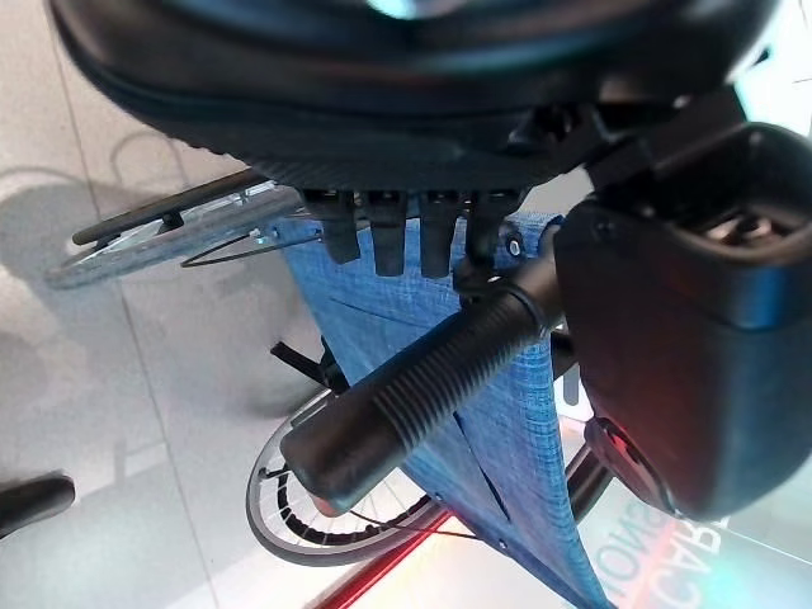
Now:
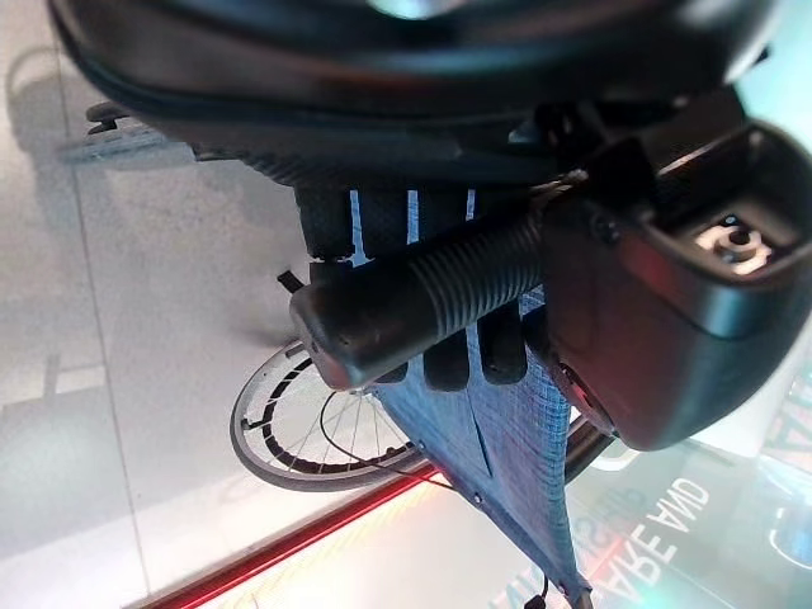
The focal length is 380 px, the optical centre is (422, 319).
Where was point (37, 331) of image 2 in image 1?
[102, 423]
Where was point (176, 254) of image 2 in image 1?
[212, 327]
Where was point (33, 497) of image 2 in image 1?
[118, 579]
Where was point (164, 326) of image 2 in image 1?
[211, 395]
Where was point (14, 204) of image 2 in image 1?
[67, 313]
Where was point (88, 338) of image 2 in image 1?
[147, 419]
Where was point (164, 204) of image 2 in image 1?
[195, 286]
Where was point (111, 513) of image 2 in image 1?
[189, 580]
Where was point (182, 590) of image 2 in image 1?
out of view
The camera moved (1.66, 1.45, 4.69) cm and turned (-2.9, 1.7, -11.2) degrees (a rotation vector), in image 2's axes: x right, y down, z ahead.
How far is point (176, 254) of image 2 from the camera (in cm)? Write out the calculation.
In image 1: (212, 327)
Lens distortion: small
Without the rotation = (212, 327) rotated by (2.9, -1.7, 11.2) degrees = (201, 265)
Shift in x = 201 − 176 = 25 px
Pixels from centre = 201 − 422 = -221 px
Depth = (focal length × move right − pixels from centre × move ahead) ÷ shift = (380 × 1.66 − (-221) × 4.69) ÷ 25 = (630.8 − (-1036.49)) ÷ 25 = 1667.29 ÷ 25 = 66.7 cm
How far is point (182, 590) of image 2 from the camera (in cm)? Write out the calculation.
In image 1: out of view, so can't triangulate
Estimated depth ≈ 91.1 cm
